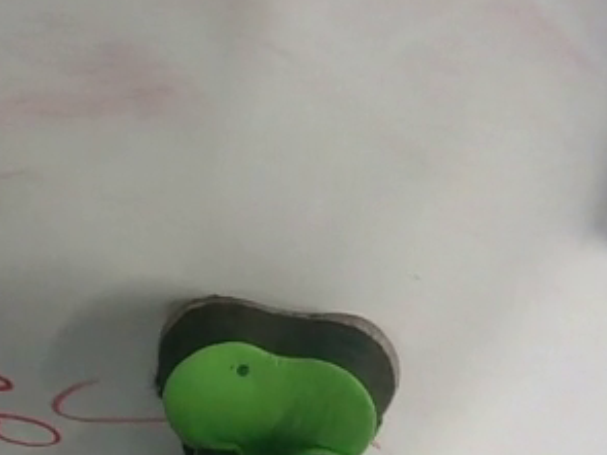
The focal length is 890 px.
[request] closer to camera: the spot at (414, 330) or the spot at (556, 141)?
[reply] The spot at (556, 141)
[request] closer to camera: the spot at (501, 326) or the spot at (523, 126)?
[reply] The spot at (523, 126)
[request] closer to camera: the spot at (250, 361) or the spot at (412, 3)?
[reply] The spot at (412, 3)
[request] I'd like the distance from the camera to the spot at (383, 184).
[reply] 11.9 centimetres
[request] Distance between the spot at (556, 141) and the spot at (501, 326) please
[reply] 3.3 centimetres
